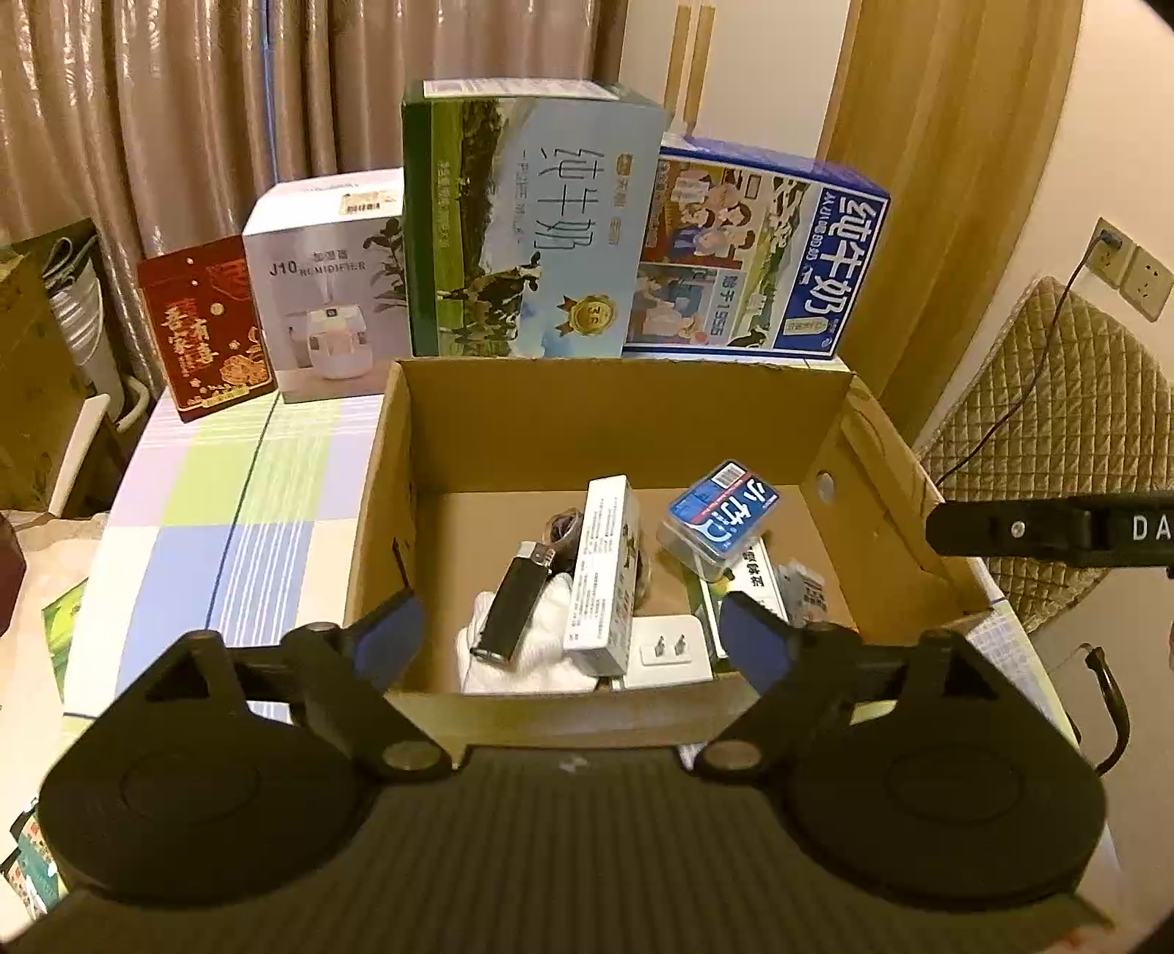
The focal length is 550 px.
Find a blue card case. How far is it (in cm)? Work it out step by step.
Location: (723, 514)
Opposite edges: (684, 491), (751, 543)
Size in the image = sqrt((751 - 684)^2 + (543 - 491)^2) = 85 px
True size ≈ 5.6 cm
Distance from the camera = focal length * true size / size in the image = 550 * 5.6 / 85 = 36.2 cm
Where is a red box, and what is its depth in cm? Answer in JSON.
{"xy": [206, 323], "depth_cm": 38.8}
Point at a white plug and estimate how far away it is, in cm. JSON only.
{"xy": [665, 650], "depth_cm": 31.2}
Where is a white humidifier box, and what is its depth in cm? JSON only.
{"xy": [323, 279], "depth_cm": 38.9}
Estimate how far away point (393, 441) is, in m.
0.292
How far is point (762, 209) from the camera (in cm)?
46.3
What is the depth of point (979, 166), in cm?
53.9
